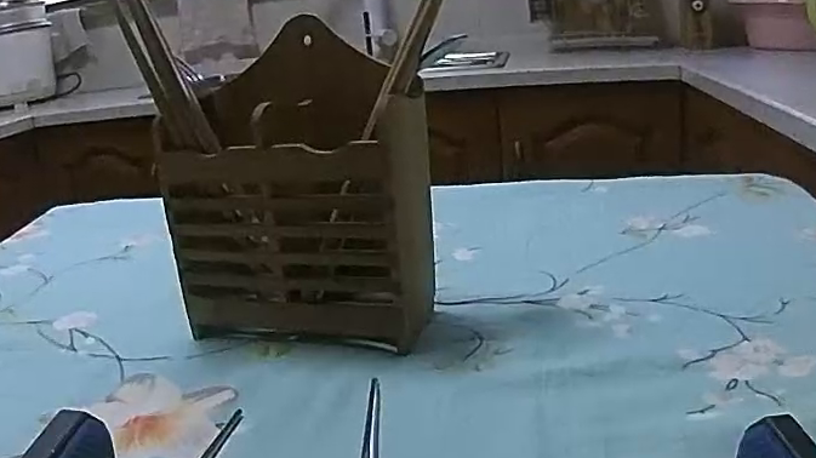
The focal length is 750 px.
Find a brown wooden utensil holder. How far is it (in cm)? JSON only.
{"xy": [300, 229], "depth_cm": 40.4}
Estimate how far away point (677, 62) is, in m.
1.376
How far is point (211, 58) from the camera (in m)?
2.036
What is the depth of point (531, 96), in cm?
141.5
